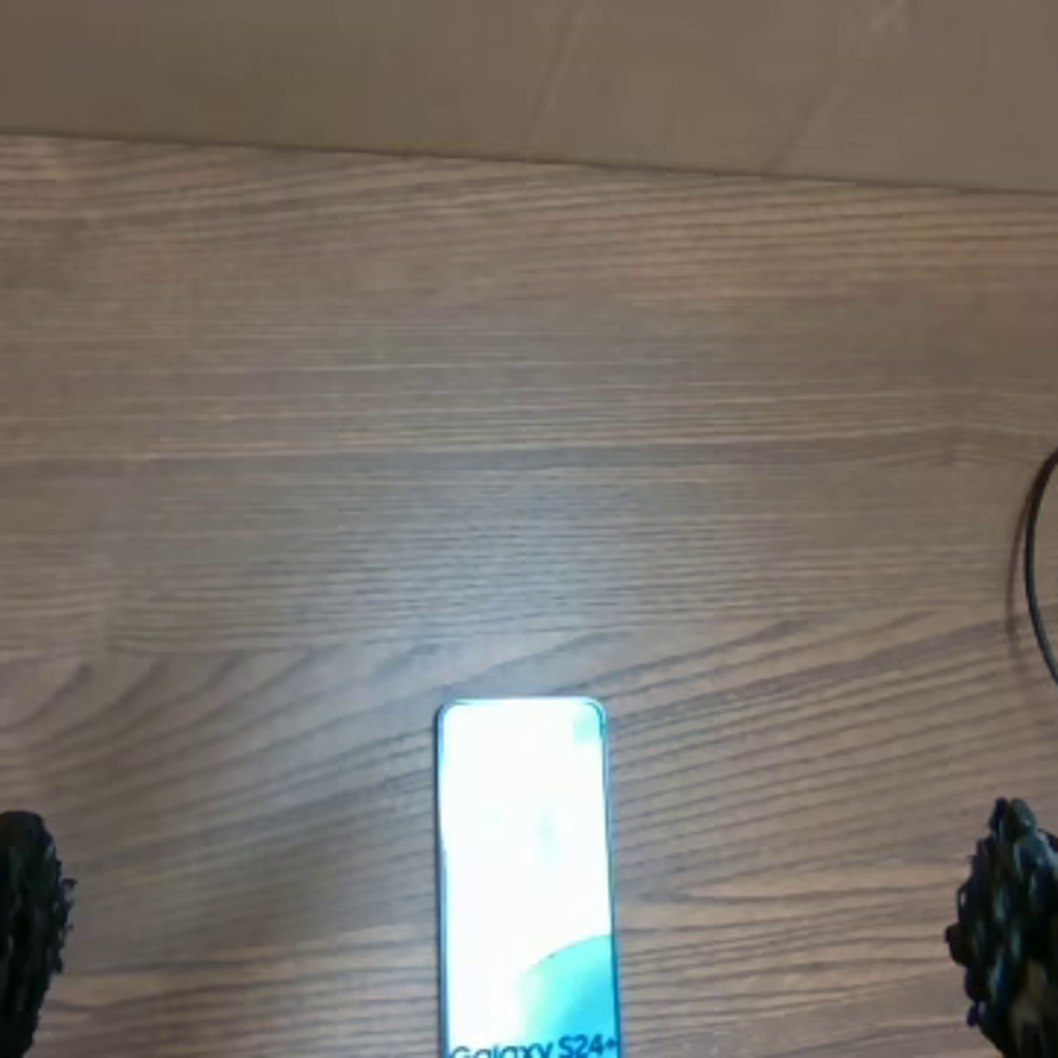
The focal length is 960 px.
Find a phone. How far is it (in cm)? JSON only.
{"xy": [521, 803], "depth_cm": 41.8}
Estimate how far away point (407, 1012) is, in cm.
39.4
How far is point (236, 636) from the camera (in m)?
0.42
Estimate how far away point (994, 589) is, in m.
0.51
